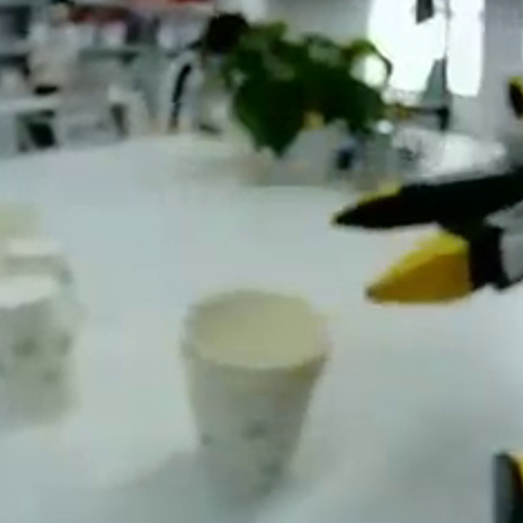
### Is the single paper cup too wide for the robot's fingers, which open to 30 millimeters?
Yes

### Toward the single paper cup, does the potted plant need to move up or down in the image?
down

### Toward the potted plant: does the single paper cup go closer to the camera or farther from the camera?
farther

